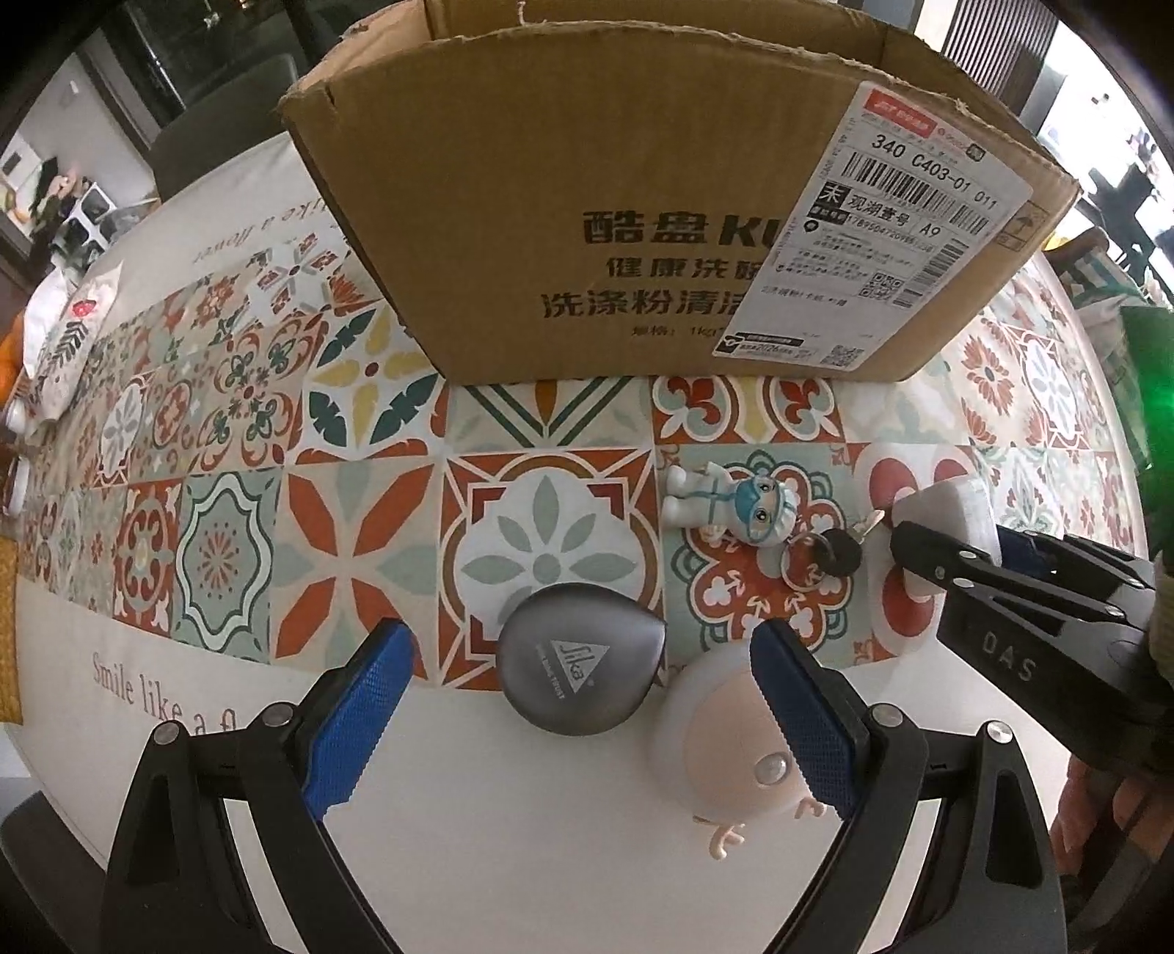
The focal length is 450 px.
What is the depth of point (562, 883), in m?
0.138
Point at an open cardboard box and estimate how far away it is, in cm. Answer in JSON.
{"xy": [661, 220], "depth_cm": 10.4}
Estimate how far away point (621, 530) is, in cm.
17.8
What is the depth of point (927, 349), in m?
0.151
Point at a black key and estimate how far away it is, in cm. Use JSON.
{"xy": [841, 555], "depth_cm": 16.4}
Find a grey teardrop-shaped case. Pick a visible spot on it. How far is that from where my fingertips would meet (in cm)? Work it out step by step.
Where the fingertips would meet: at (581, 616), depth: about 13.1 cm
Grey teardrop-shaped case: at (580, 672), depth: about 13.8 cm
Ahead = object depth - fingertip depth = 13.8 - 13.1 = 0.7 cm
Right of the fingertips: about 0.0 cm
Down from the fingertips: about 2.1 cm
Distance = sqrt(ahead^2 + right^2 + down^2) = sqrt(0.7^2 + 0.0^2 + 2.1^2) = 2.2 cm
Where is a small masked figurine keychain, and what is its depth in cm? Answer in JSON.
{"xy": [734, 503], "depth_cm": 15.5}
